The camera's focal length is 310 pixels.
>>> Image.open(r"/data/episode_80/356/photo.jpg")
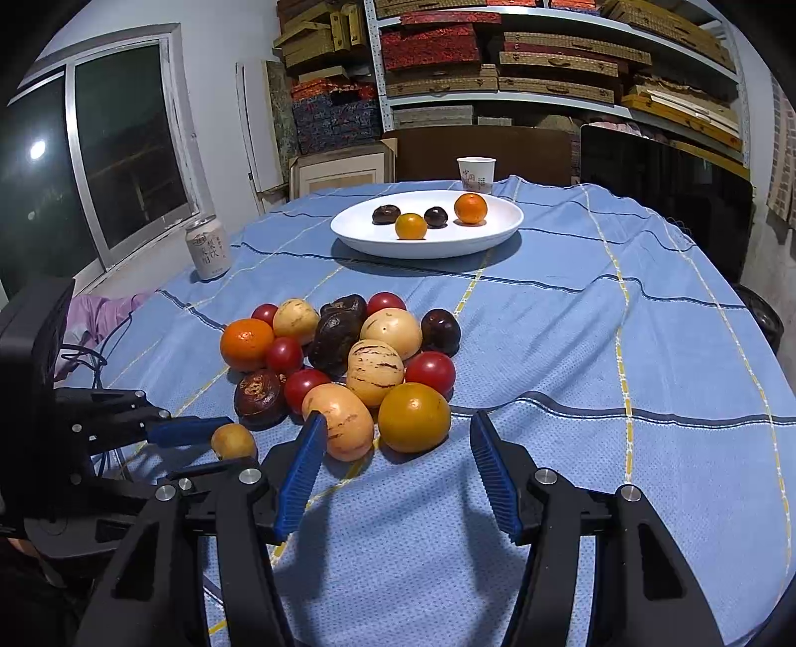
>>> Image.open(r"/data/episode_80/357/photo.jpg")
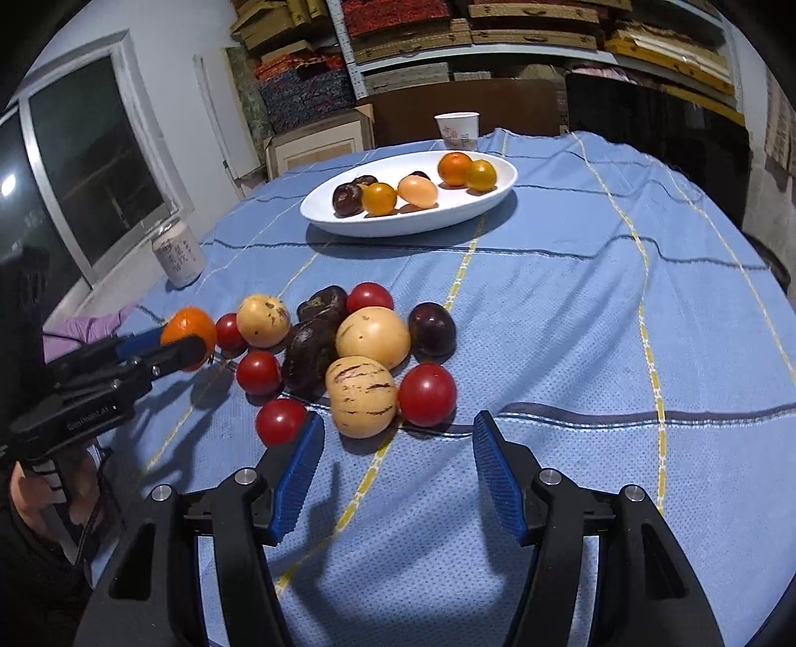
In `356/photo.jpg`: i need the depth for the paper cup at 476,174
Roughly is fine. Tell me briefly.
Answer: Relative to the camera, the paper cup at 476,174 sits at a depth of 485 mm.
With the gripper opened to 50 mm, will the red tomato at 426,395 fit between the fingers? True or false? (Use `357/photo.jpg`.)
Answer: true
